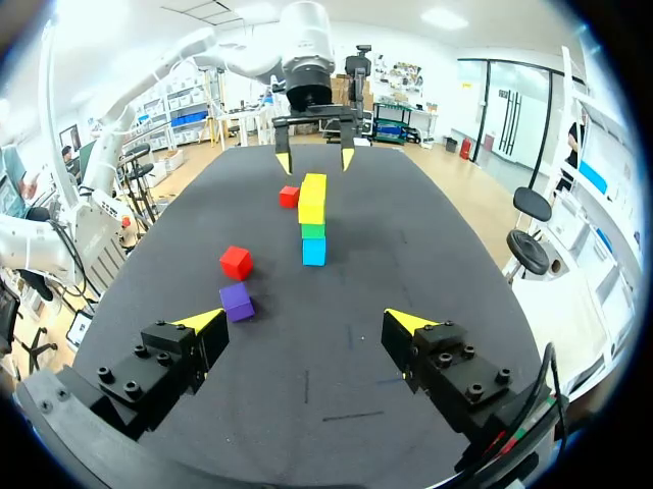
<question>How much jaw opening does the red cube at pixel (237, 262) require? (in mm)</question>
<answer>42mm.</answer>
